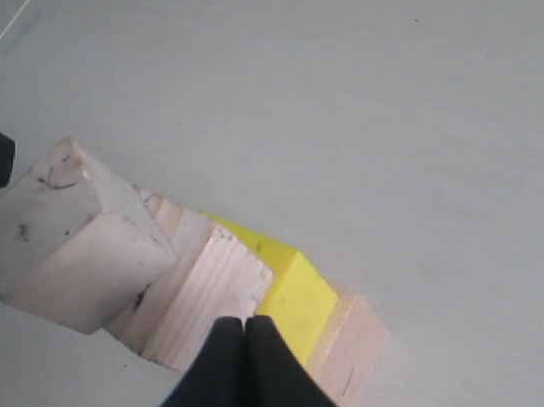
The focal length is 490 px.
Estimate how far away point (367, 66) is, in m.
0.416
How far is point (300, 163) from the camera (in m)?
0.401
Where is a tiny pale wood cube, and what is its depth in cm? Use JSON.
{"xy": [74, 245], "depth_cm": 14.1}
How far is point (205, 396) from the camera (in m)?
0.082
